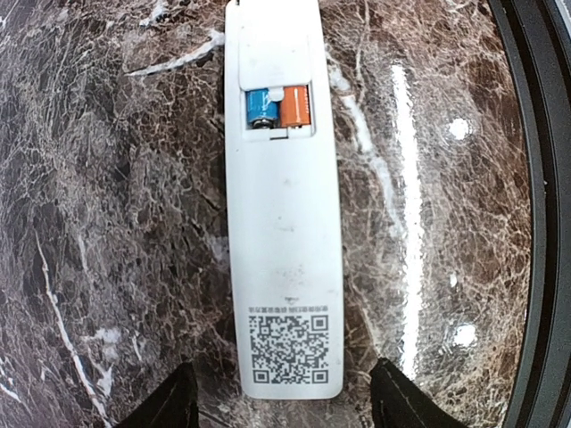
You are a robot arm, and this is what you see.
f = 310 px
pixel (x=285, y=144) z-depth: 9 centimetres
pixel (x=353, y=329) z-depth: 11 centimetres
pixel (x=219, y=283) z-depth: 12 centimetres
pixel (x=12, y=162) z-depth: 13 centimetres
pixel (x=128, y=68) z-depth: 12 centimetres
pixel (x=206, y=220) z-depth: 12 centimetres
